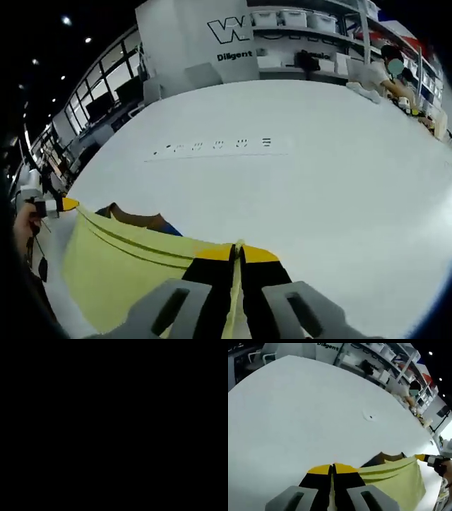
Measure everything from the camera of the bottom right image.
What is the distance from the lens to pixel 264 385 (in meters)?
0.191

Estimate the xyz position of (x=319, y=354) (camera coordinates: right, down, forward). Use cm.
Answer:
(-44.4, -173.0, 168.1)

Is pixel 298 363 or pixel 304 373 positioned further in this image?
pixel 298 363

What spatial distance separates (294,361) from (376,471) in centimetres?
66.1

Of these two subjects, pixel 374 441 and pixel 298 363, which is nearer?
pixel 374 441

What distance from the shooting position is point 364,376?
1.765m

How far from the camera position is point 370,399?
0.429m

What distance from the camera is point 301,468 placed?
12.3 cm

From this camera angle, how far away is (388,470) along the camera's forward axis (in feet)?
0.555

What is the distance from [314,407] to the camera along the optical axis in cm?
22.2

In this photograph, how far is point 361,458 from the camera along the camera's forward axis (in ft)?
0.605

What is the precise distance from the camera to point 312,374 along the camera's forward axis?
0.357 m

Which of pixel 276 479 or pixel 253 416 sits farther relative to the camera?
pixel 253 416

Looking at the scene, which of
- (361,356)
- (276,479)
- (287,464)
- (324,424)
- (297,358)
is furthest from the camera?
(361,356)

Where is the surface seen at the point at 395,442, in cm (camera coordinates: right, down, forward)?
(19.5, 5.5, 28.5)

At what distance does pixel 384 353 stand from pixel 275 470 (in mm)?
2335

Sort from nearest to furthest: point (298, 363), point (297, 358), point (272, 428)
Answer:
point (272, 428)
point (298, 363)
point (297, 358)

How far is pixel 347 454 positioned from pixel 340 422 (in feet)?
0.277

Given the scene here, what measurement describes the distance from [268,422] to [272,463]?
0.083 meters

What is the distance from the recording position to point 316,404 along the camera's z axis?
0.762ft

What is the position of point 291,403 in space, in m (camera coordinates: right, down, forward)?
(-0.116, -0.055, 0.195)

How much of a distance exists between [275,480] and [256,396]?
0.206 meters

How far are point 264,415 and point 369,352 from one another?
275.4 cm
